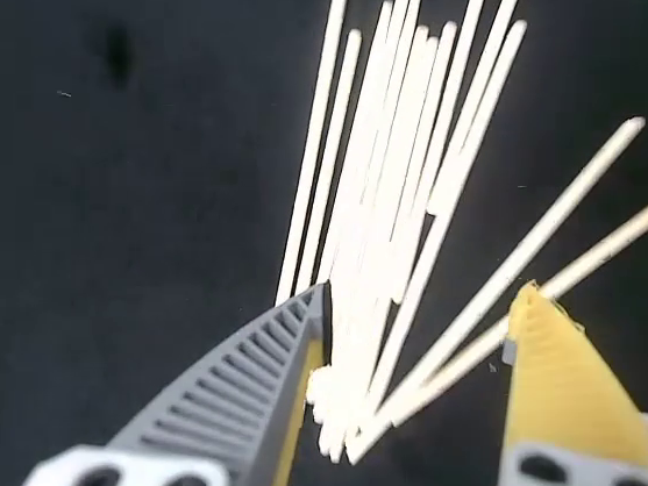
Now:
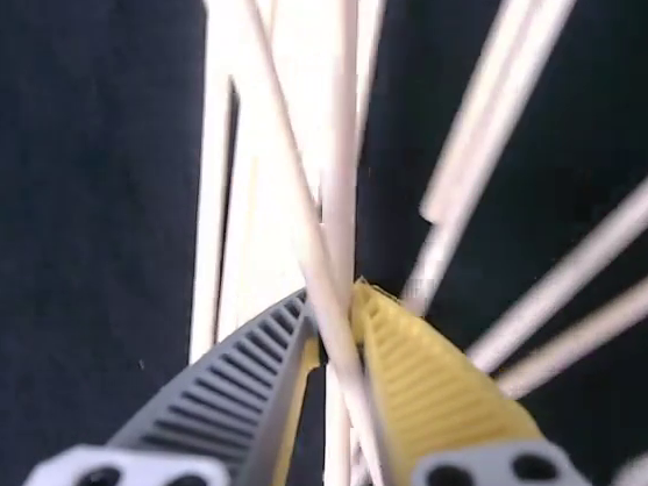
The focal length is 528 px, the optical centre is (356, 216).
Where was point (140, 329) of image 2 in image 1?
[245, 287]
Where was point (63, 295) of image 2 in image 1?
[201, 261]
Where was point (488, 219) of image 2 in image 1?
[469, 218]
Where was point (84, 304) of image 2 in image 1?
[213, 267]
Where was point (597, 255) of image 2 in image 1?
[540, 244]
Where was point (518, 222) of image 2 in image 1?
[488, 221]
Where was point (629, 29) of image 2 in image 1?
[542, 107]
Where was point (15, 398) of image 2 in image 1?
[149, 340]
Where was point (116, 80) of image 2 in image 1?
[259, 129]
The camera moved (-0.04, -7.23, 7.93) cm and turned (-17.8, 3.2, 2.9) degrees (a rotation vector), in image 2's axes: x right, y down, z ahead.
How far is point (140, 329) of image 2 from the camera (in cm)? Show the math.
Match in image 1: (245, 287)
Lens distortion: small
Corrected for the turn = (245, 287) rotated by (17.8, -3.2, -2.9) degrees = (213, 128)
Disparity in y = 128 - 329 = -201 px
Pixels from centre = 128 - 216 = -88 px
Depth = (focal length * move down - pixels from centre * move ahead) / disparity = (528 * (-7.23) - (-88) * 7.93) / (-201) = (-3817.44 - (-697.84)) / (-201) = -3119.6 / (-201) = 15.5 cm
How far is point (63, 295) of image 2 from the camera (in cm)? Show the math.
Match in image 1: (201, 261)
Lens distortion: small
Corrected for the turn = (201, 261) rotated by (17.8, -3.2, -2.9) degrees = (163, 103)
Disparity in y = 103 - 295 = -192 px
Pixels from centre = 103 - 216 = -113 px
Depth = (focal length * move down - pixels from centre * move ahead) / disparity = (528 * (-7.23) - (-113) * 7.93) / (-192) = (-3817.44 - (-896.09)) / (-192) = -2921.35 / (-192) = 15.2 cm
